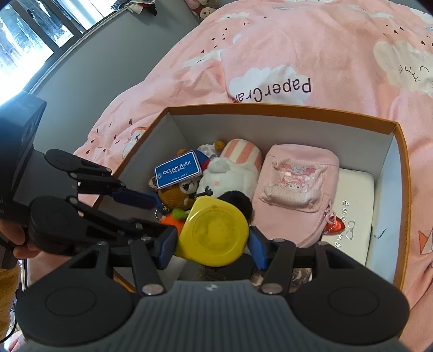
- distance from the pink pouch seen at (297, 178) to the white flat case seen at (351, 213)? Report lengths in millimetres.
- Around 73 millimetres.
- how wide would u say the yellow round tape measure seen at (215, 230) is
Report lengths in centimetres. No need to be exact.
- 4 centimetres
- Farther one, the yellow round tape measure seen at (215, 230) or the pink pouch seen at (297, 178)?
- The pink pouch is deeper.
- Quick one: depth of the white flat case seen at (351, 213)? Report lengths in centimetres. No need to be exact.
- Roughly 18 centimetres.
